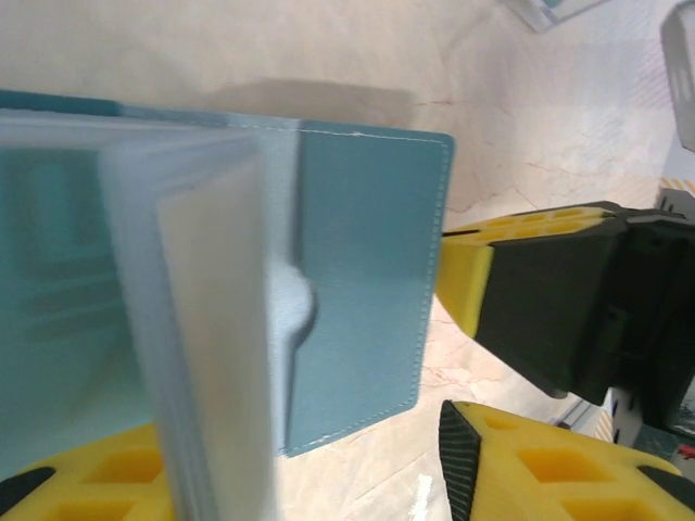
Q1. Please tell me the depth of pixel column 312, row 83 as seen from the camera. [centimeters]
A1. Approximately 12.4 cm.

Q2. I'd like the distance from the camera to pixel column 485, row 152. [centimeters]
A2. It's roughly 20.4 cm from the lens.

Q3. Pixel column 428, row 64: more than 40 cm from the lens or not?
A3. no

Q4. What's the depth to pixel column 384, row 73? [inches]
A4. Its depth is about 5.7 in.

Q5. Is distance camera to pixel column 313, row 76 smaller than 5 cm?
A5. no

